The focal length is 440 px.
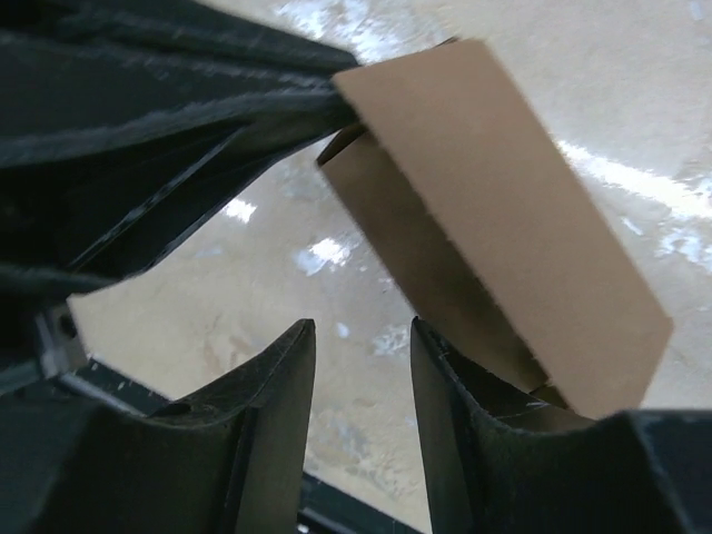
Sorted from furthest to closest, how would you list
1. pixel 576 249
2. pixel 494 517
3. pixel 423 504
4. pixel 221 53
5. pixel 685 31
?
pixel 423 504
pixel 685 31
pixel 576 249
pixel 221 53
pixel 494 517

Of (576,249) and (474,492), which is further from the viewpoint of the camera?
(576,249)

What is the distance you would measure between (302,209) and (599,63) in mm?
172

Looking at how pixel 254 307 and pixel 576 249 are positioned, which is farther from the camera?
pixel 254 307

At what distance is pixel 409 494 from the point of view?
28.3 centimetres

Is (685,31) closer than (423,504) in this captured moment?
Yes

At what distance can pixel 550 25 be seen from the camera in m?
0.211

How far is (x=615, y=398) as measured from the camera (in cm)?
10.3

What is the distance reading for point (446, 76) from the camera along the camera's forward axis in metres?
0.110

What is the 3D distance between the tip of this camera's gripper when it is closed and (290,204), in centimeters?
13.6

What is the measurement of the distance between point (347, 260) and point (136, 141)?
0.643 ft

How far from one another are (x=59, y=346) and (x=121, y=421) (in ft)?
0.245

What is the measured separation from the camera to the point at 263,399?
79 mm

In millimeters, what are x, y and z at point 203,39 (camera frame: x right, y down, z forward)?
(-29, -43, 79)

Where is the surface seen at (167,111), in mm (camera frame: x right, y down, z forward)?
(-32, -26, 70)

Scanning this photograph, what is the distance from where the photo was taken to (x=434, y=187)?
0.098m

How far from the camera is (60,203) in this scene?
87mm

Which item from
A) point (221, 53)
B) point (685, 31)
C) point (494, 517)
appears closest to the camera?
point (494, 517)

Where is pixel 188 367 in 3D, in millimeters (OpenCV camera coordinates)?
(-125, 66, 308)

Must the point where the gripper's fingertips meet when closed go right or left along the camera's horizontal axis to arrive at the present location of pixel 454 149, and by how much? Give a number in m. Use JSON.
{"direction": "right", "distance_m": 0.023}

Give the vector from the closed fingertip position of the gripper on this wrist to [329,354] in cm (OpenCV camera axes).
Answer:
(-2.1, 3.3, 12.8)

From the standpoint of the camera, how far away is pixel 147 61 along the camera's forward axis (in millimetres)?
69

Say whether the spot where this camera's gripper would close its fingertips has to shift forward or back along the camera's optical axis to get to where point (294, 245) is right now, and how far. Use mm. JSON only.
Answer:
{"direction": "forward", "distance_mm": 119}

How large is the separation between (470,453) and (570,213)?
7.2 centimetres

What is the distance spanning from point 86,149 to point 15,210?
0.095 feet

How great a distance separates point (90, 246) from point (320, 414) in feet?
0.732

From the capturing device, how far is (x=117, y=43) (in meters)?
0.069
